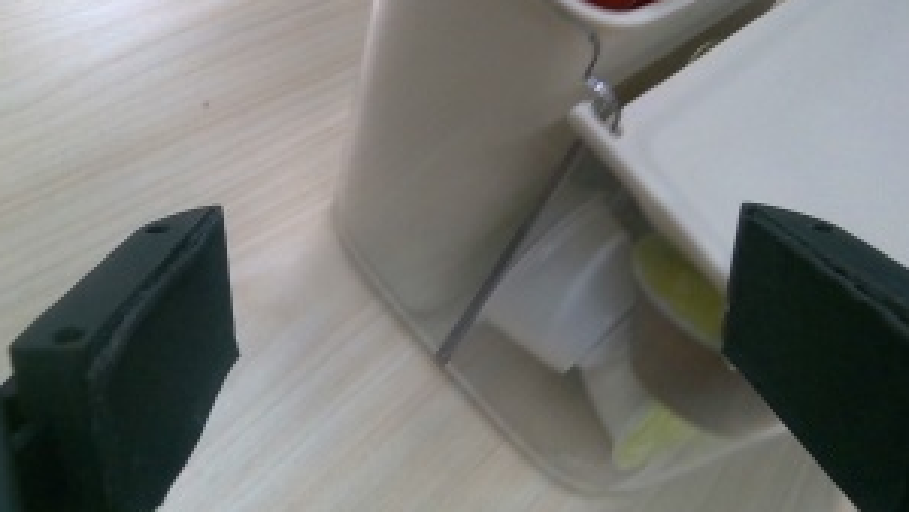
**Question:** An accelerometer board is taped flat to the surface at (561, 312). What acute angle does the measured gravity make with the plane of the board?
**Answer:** around 26°

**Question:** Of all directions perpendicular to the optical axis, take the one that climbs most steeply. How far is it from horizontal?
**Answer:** around 35°

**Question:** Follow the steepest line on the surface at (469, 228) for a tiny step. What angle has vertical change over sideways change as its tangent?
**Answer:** around 89°

